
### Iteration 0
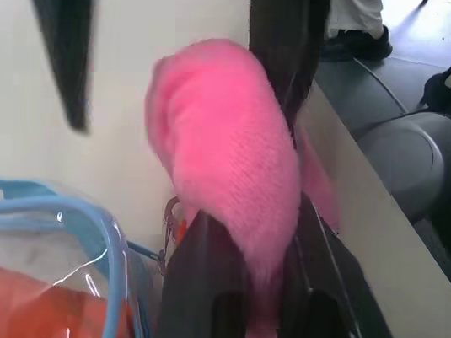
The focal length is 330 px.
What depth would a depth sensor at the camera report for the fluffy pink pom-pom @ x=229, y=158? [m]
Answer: Roughly 0.063 metres
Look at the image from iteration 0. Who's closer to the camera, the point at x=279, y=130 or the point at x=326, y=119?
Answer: The point at x=279, y=130

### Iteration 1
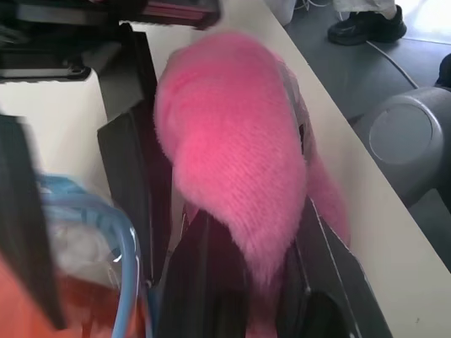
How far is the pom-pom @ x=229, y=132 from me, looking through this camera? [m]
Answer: Roughly 0.068 metres
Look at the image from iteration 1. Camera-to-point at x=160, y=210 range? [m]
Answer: Roughly 0.107 metres
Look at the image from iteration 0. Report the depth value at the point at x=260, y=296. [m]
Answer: Roughly 0.063 metres
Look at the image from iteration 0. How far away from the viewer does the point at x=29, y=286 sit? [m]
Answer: Roughly 0.120 metres
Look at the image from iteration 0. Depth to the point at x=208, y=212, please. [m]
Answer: Roughly 0.063 metres
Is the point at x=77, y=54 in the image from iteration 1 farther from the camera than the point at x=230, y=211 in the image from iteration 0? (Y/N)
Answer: Y
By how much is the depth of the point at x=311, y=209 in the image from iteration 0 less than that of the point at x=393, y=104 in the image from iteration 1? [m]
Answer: 0.237 metres
